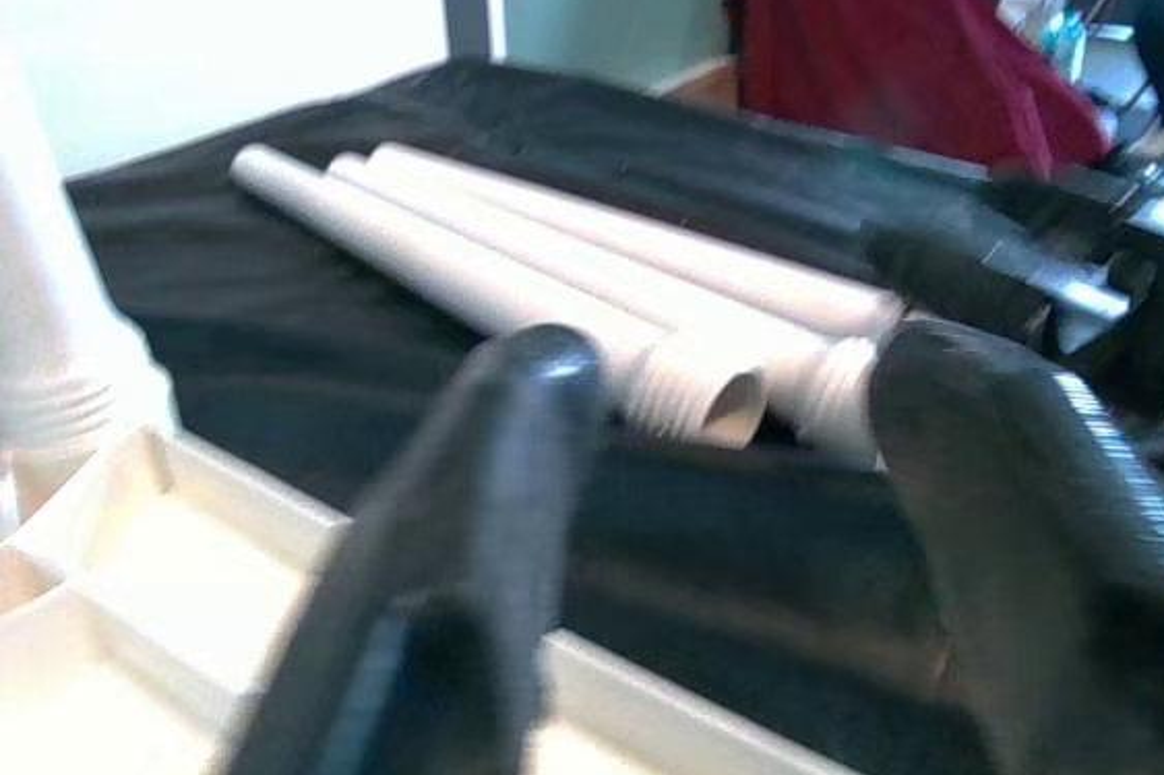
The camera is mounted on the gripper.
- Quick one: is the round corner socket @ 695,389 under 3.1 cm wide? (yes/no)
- No.
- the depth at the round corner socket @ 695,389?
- I'd say 34 cm.
